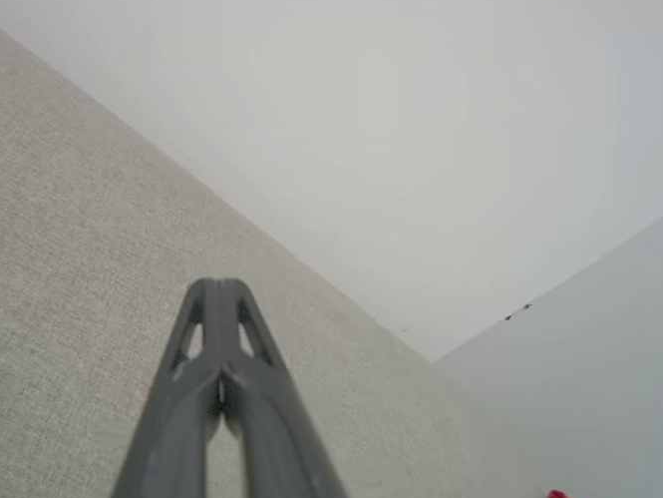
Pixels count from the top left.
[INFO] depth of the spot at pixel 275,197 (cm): 70.7
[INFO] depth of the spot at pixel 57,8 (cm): 50.4
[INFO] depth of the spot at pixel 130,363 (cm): 23.8
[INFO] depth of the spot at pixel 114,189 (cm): 32.9
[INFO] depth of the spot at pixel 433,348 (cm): 94.5
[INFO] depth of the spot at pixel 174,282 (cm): 30.9
